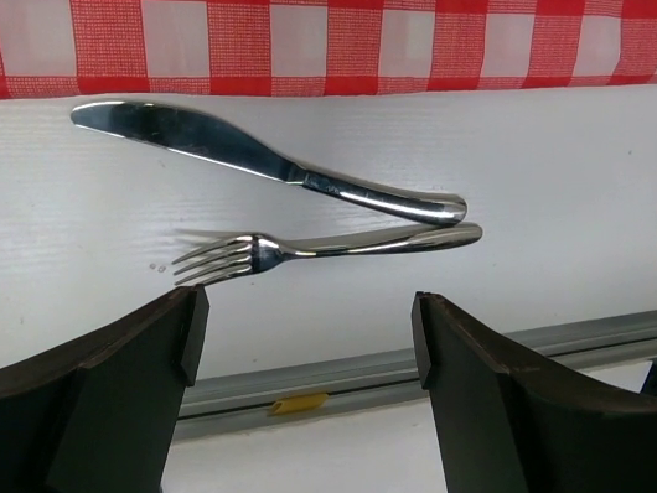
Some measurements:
**Using depth, how far is the fork at column 326, row 248 from the knife at column 264, row 165 (mm)? Tell me briefly.**
Somewhere around 64 mm.

**Distance between pixel column 599, row 222 and pixel column 124, row 304 please
Measure in mm. Tell me briefly.**
Somewhere around 318 mm.

**Guess how far the fork at column 326, row 248 is from the lens. Measure in mm. Tell me briefly.**
Its depth is about 293 mm.

